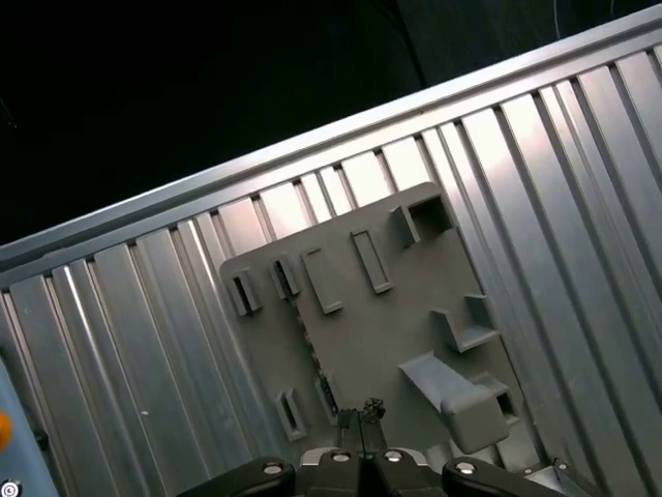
the spot at (488, 382) distance from viewpoint ... 34.3 centimeters
the spot at (251, 106) depth value ... 118.9 centimeters
camera-to-spot at (266, 276) distance ... 36.2 centimeters
distance camera to the spot at (335, 295) ... 35.2 centimeters
the spot at (97, 202)/the spot at (331, 218) farther from lens ... the spot at (97, 202)
the spot at (251, 106) / the spot at (97, 202) distance ... 52.3 centimeters
the spot at (536, 39) depth estimate ... 120.3 centimeters
